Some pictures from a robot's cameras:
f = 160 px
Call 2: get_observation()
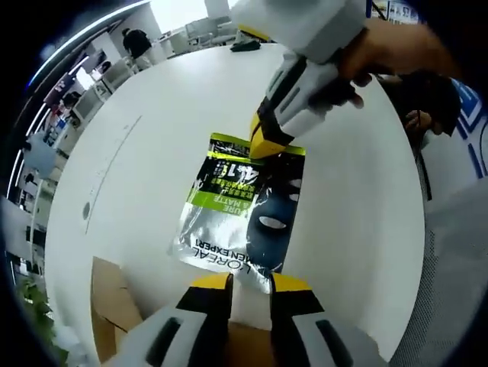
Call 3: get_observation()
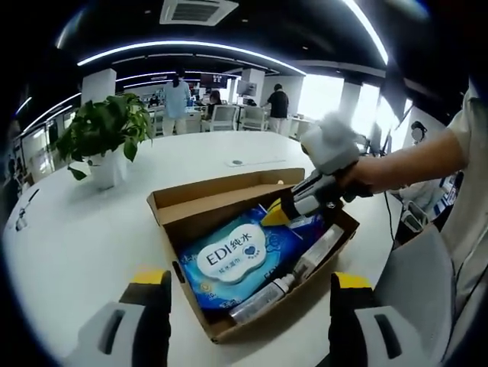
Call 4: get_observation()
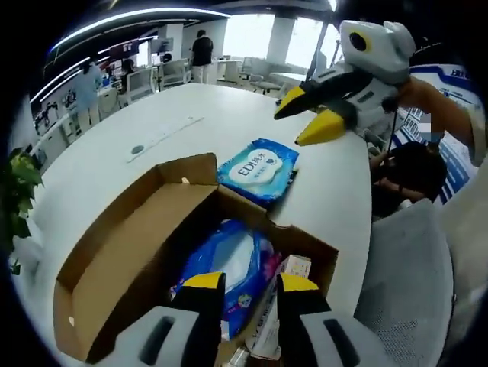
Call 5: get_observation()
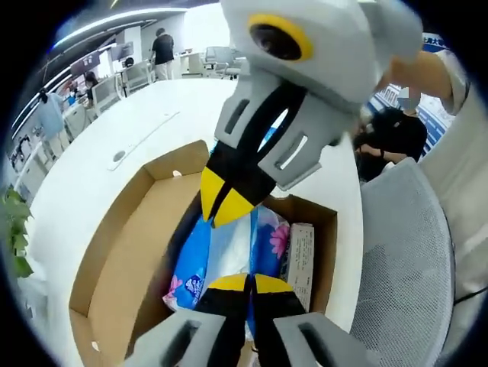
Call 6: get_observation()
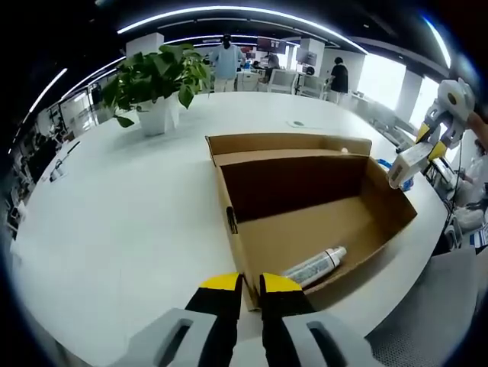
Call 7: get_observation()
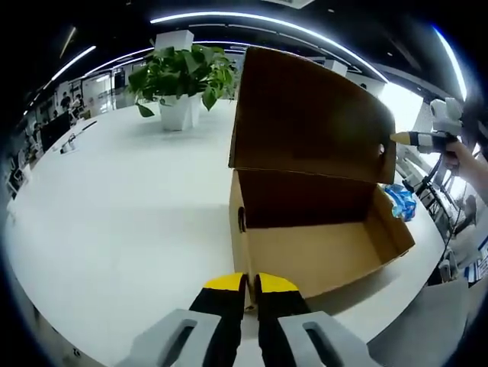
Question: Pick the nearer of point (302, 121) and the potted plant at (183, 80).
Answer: point (302, 121)

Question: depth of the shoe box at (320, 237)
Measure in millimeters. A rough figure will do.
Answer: around 243 millimetres

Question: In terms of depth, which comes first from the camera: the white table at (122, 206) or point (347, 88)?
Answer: point (347, 88)

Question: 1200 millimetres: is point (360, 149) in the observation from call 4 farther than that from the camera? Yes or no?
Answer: no

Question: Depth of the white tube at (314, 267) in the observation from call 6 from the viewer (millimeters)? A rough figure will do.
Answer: around 168 millimetres

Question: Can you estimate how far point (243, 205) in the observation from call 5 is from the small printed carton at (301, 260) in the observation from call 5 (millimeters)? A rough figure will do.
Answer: around 96 millimetres

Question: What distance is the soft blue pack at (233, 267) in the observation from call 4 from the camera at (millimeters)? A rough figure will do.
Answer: around 163 millimetres

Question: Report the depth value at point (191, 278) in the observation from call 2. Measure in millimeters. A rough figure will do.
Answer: around 147 millimetres

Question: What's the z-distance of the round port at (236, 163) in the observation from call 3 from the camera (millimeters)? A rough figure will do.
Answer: around 617 millimetres

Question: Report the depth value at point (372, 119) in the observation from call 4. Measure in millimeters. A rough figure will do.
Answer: around 103 millimetres

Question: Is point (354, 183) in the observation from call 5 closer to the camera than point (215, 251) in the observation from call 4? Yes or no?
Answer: no

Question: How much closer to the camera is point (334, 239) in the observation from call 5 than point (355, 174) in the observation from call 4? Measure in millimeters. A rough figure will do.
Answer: 244 millimetres

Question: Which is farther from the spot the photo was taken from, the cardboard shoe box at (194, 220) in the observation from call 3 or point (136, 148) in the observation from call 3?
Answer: point (136, 148) in the observation from call 3

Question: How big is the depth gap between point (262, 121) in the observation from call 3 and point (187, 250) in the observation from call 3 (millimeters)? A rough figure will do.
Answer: around 2842 millimetres

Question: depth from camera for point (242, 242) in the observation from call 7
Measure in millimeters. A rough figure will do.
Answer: around 128 millimetres

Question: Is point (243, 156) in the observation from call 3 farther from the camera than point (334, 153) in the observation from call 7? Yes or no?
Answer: yes

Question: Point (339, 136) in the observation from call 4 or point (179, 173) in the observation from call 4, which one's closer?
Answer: point (339, 136) in the observation from call 4

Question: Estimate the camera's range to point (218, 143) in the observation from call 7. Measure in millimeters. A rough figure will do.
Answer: around 421 millimetres

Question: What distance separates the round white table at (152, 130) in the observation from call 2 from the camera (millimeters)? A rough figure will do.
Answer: around 239 millimetres

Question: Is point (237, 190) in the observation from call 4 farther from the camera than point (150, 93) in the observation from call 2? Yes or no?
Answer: no

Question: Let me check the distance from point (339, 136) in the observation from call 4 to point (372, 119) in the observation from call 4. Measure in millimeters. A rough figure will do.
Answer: around 41 millimetres

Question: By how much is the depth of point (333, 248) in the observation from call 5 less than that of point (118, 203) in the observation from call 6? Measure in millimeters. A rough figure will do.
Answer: 97 millimetres

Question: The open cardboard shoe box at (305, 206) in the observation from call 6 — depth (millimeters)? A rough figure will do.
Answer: around 266 millimetres

